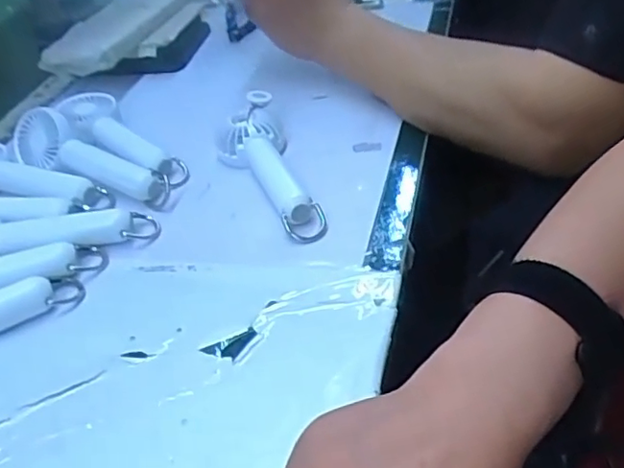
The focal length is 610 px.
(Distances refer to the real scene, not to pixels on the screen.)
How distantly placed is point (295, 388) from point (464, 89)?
10.54 inches

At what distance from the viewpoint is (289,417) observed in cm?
31.4

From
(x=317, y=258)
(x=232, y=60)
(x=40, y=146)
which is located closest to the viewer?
(x=317, y=258)

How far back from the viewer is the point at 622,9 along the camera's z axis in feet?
1.261

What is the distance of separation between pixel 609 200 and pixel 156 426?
0.263 m

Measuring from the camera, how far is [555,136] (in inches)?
16.72

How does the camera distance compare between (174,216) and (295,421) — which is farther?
(174,216)

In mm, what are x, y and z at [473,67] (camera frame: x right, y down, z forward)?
(125, -129, 468)

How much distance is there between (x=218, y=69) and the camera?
644 millimetres

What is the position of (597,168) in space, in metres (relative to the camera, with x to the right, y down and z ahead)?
(0.153, -0.035, 0.325)

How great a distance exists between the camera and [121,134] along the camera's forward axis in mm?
522

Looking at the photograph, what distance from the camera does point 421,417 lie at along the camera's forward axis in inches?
9.30

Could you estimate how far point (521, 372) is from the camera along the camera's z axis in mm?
245

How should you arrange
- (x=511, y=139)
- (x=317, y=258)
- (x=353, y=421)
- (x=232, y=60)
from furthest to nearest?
1. (x=232, y=60)
2. (x=511, y=139)
3. (x=317, y=258)
4. (x=353, y=421)

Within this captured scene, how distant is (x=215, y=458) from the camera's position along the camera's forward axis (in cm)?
30.2

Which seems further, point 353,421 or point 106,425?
point 106,425

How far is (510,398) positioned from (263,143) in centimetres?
30.8

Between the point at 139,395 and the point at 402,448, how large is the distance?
171 millimetres

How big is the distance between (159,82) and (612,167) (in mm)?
479

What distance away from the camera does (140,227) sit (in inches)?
17.88

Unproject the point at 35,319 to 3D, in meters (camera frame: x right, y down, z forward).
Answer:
(-0.177, 0.055, 0.388)

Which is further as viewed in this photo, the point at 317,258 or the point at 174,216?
the point at 174,216

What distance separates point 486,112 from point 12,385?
1.189 ft
